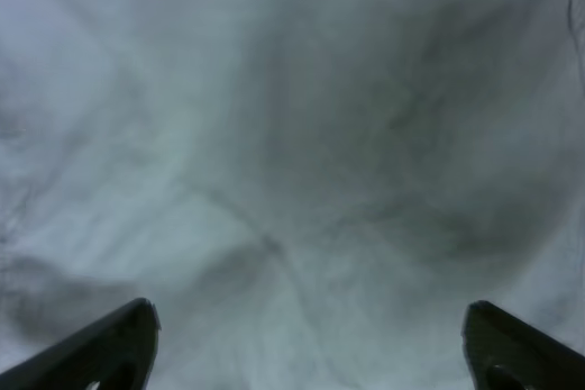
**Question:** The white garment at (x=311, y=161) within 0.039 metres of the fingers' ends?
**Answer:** No

